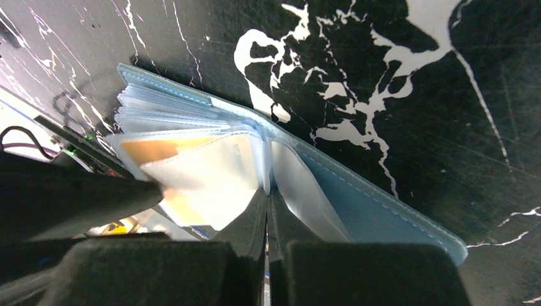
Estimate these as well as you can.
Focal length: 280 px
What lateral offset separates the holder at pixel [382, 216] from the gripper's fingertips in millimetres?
44 right
